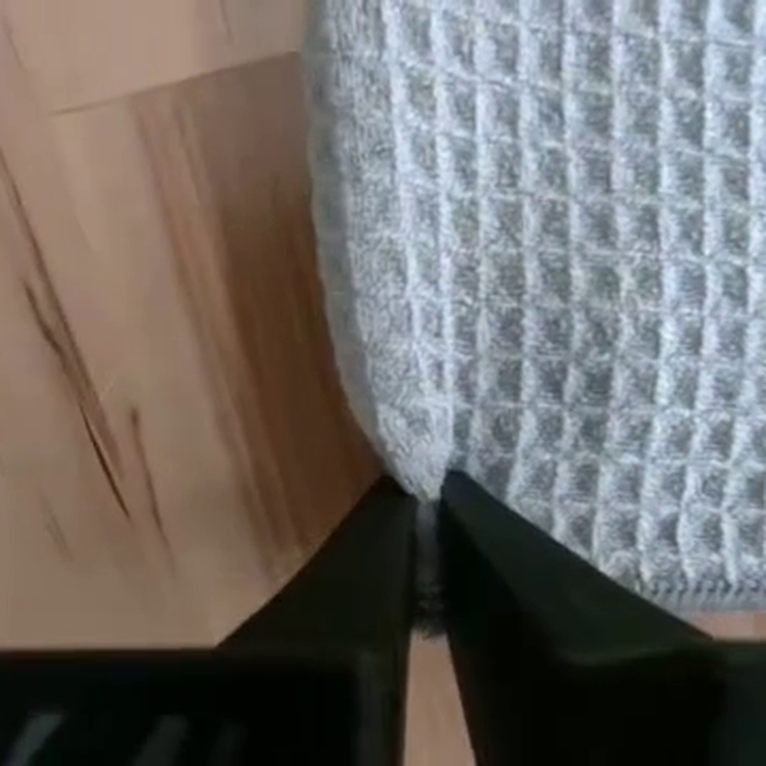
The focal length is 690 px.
### The grey towel at (x=671, y=205) left of the gripper?
no

### Depth reading at the grey towel at (x=671, y=205)? Answer in a sentence.
Seen from the camera, the grey towel at (x=671, y=205) lies at a depth of 10.1cm.

### Vertical misalignment, gripper frame, to the grey towel at (x=671, y=205): how much and which way? Answer in a sentence.
The gripper's vertical error to the grey towel at (x=671, y=205), expressed in its own frame, is 4.5cm up.

